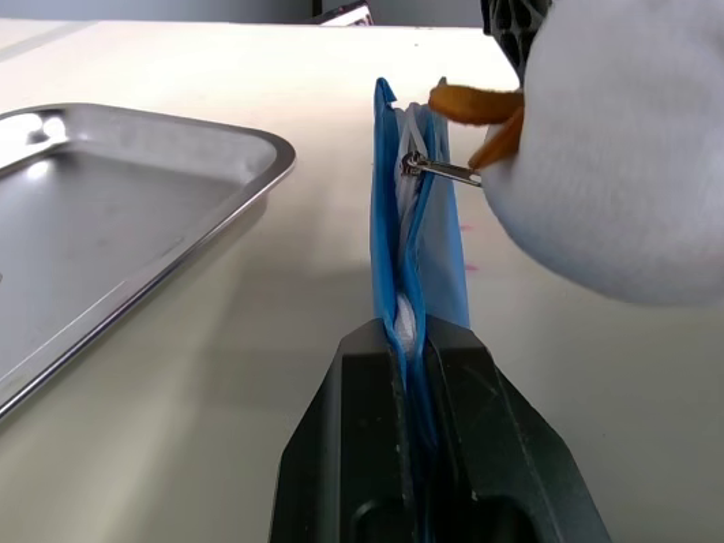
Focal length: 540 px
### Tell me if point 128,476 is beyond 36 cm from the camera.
no

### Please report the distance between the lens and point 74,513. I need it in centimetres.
roughly 14.5 cm

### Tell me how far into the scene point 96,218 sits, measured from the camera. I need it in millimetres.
roughly 282 mm

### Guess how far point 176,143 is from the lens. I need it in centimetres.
roughly 33.6 cm

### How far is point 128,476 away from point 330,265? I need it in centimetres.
roughly 11.9 cm

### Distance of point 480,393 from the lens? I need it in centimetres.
roughly 7.0 cm

